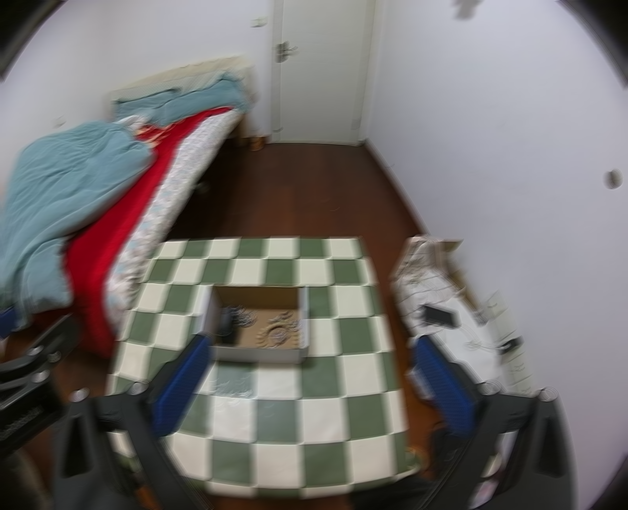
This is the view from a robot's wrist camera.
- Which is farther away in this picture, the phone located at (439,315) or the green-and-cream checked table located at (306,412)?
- Farther: the phone
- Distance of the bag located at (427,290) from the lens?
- The bag located at (427,290) sits about 84.5 cm away.
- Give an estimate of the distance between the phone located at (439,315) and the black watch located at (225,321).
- Estimated: 71.4 cm.
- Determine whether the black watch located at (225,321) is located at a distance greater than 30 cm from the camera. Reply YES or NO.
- YES.
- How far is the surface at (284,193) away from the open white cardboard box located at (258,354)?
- Looks like 134.6 cm.
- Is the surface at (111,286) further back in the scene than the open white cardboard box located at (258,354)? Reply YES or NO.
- YES.
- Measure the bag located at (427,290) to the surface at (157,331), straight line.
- Somewhere around 87.6 cm.
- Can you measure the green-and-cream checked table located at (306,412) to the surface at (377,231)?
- About 117.4 cm apart.
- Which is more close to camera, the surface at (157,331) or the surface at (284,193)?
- The surface at (157,331) is closer to the camera.
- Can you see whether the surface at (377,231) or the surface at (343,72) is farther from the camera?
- The surface at (343,72), it's more distant.
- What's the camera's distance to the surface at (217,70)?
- I'd estimate 147.3 cm.
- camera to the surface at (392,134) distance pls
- The depth is 156.9 cm.
